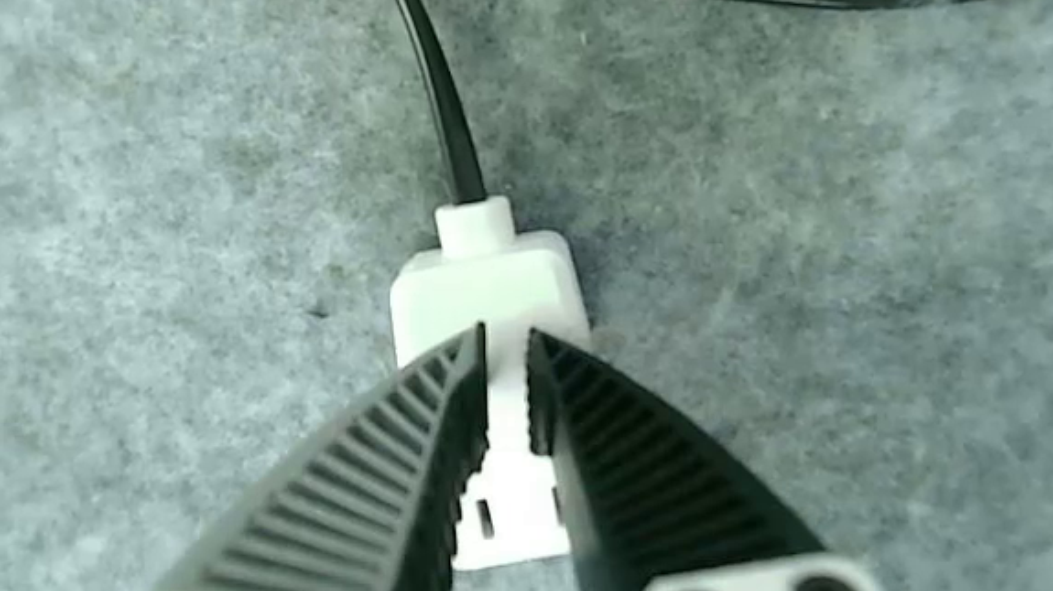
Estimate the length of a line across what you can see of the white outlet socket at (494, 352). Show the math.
Physical size ≈ 5.5 cm
Edges: (467, 203), (533, 559)
Size in the image = sqrt((533 - 467)^2 + (559 - 203)^2) = 362 px
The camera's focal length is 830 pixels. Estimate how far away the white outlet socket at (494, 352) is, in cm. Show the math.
Depth = focal length * physical size / size in the image = 830 * 5.5 / 362 = 12.6 cm
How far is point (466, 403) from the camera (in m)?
0.105
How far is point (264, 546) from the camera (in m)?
0.080
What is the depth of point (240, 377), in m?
0.132
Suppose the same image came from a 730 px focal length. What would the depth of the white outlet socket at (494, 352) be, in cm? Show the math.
Depth = focal length * physical size / size in the image = 730 * 5.5 / 362 = 11.1 cm
